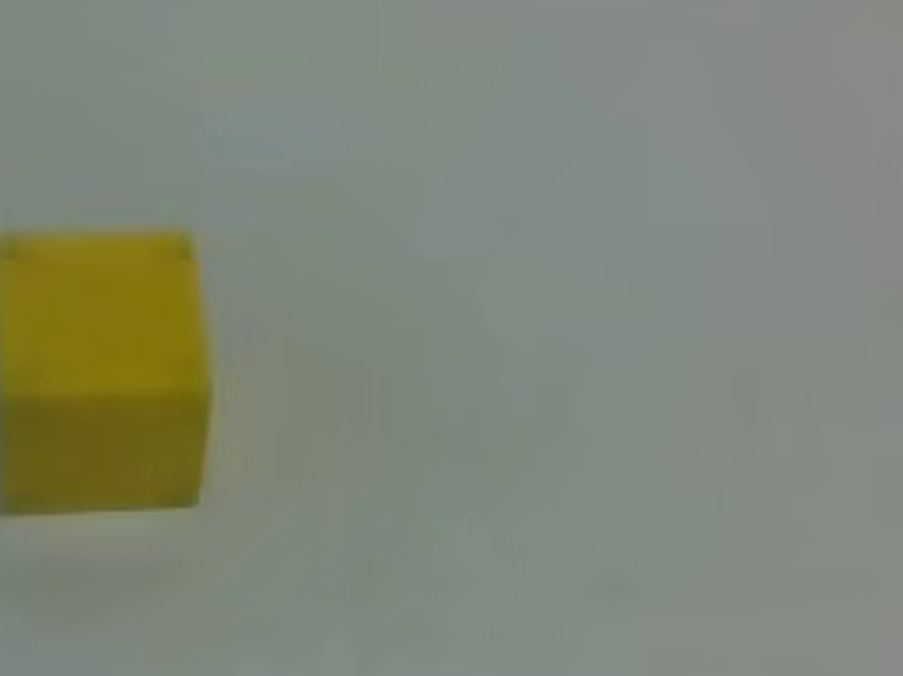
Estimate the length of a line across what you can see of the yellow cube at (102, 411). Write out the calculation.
True size ~ 5.1 cm
Edge pixels: (97, 237), (105, 510)
Size in pixels = sqrt((105 - 97)**2 + (510 - 237)**2) = 273 px
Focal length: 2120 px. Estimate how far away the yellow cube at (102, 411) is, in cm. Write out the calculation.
Distance from the camera = focal length * true size / size in pixels = 2120 * 5.1 / 273 = 39.6 cm
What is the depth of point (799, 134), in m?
0.477
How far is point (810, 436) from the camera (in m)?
0.427
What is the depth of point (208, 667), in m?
0.383
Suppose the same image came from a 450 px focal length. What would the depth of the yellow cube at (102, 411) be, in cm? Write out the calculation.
Distance from the camera = focal length * true size / size in pixels = 450 * 5.1 / 273 = 8.4 cm
